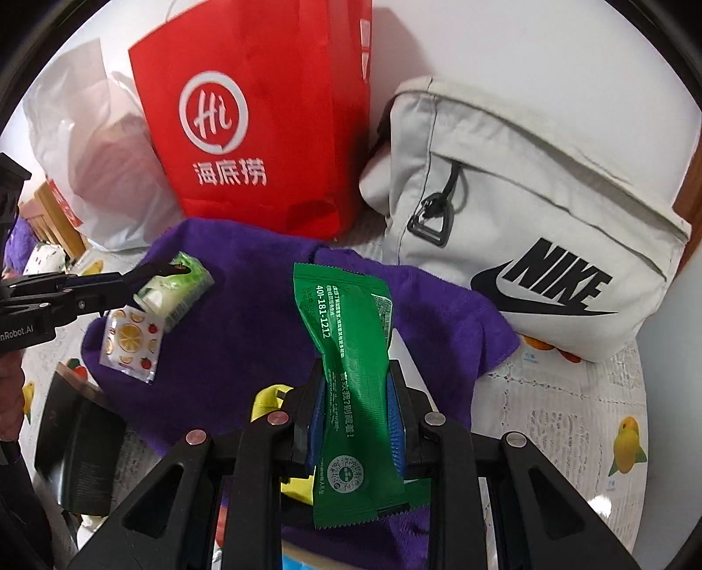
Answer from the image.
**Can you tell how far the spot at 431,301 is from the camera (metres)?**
around 0.203 m

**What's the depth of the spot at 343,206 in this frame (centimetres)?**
around 25.0 cm

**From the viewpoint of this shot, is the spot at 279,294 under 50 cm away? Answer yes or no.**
yes

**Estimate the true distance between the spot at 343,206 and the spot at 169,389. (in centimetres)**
around 23.2 cm

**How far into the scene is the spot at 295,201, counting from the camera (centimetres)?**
around 23.7 cm

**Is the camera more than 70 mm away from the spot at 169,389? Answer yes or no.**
yes

